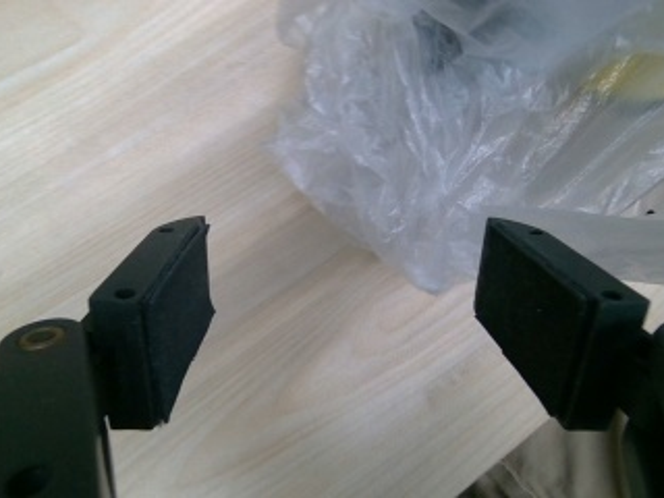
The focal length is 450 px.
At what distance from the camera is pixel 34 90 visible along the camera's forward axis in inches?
6.47

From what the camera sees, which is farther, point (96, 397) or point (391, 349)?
point (391, 349)

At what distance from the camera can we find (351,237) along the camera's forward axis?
0.181 meters

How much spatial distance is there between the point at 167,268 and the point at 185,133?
0.108 meters

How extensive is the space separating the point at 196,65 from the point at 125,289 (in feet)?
0.435

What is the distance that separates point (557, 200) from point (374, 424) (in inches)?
4.42

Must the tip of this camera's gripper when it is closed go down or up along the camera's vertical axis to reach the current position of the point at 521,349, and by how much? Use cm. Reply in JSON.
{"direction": "down", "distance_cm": 1.8}

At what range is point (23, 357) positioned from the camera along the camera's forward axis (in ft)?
0.208

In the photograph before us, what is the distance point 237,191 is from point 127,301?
4.35 inches

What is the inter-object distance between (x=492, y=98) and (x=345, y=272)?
0.085 m

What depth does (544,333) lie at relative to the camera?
8.3 centimetres

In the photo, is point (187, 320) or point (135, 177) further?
point (135, 177)

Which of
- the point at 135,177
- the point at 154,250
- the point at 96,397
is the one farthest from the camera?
the point at 135,177

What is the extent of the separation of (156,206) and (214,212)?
0.022m

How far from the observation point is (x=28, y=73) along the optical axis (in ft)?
0.540

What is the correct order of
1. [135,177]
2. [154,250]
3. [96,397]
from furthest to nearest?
[135,177], [154,250], [96,397]

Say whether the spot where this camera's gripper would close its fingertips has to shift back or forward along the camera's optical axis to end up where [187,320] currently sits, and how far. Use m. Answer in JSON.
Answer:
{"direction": "back", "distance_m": 0.023}

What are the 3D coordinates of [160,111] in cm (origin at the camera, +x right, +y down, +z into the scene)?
(-6.7, -5.4, 17.2)

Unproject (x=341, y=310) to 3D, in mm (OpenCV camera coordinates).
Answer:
(3, 24, 178)

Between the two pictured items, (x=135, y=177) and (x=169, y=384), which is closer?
(x=169, y=384)

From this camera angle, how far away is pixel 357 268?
0.181m

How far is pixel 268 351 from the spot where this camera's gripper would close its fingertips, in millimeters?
76

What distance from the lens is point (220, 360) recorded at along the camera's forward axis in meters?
0.168

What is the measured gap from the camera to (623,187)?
181 millimetres

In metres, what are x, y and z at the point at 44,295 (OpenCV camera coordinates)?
(-0.105, 0.017, 0.159)

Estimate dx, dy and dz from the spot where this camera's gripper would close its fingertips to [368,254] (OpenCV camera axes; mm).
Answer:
(9, 0, 70)

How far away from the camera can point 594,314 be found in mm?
72
